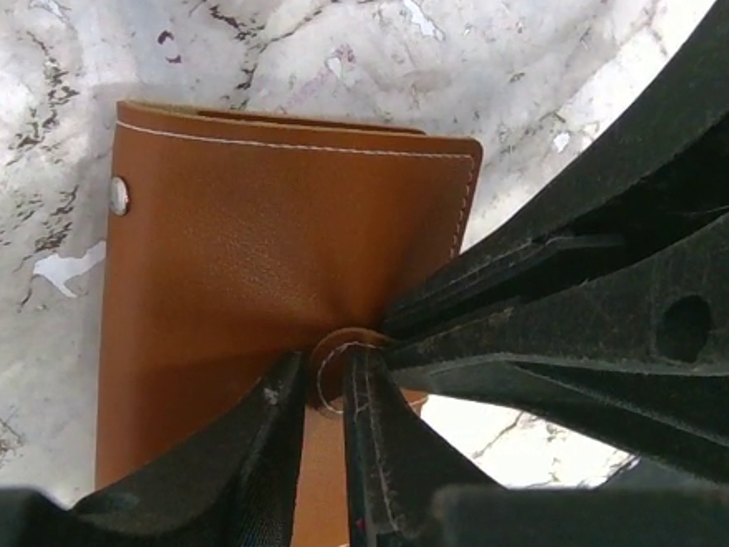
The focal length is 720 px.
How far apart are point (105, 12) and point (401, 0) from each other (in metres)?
0.062

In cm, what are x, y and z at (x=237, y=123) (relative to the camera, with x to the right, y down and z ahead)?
(-2.2, -2.6, 12.3)

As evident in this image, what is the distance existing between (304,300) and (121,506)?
7.6 cm

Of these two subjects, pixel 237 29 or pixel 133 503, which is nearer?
pixel 133 503

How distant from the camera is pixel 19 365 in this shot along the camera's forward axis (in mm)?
132

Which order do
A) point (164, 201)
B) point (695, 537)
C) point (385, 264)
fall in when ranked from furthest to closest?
1. point (385, 264)
2. point (164, 201)
3. point (695, 537)

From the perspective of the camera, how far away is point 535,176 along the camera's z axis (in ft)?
0.646

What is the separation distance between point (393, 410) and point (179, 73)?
72 millimetres

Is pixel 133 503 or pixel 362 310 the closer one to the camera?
pixel 133 503

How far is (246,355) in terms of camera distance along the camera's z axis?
142 millimetres

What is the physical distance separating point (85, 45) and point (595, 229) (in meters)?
0.089

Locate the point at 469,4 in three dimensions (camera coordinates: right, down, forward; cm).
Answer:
(2.4, -6.1, 16.3)

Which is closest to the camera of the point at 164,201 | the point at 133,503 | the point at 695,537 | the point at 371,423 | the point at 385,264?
the point at 695,537

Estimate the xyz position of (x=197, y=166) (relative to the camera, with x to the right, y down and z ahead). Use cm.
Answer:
(-2.8, -1.8, 12.2)

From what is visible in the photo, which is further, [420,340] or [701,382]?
[420,340]

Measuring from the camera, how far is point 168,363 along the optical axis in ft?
0.438

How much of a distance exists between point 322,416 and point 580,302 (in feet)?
0.249

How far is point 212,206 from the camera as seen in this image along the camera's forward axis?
0.127 metres

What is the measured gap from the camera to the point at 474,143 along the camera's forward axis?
0.157 meters

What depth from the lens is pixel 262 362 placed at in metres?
0.144

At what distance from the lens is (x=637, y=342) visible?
90 millimetres

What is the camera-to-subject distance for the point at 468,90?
172 mm
